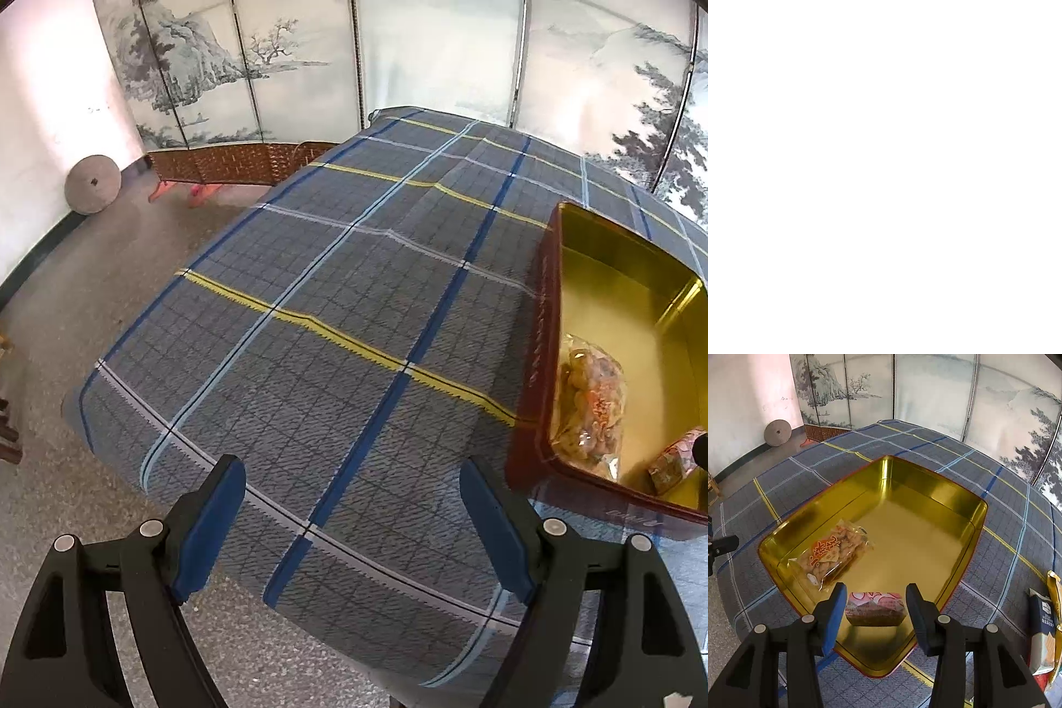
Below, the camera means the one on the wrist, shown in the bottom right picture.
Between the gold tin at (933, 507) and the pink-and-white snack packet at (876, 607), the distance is 178mm.
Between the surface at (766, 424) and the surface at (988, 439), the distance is 2902mm.
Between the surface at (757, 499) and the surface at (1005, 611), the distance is 447mm.
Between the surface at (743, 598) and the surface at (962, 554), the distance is 289mm.
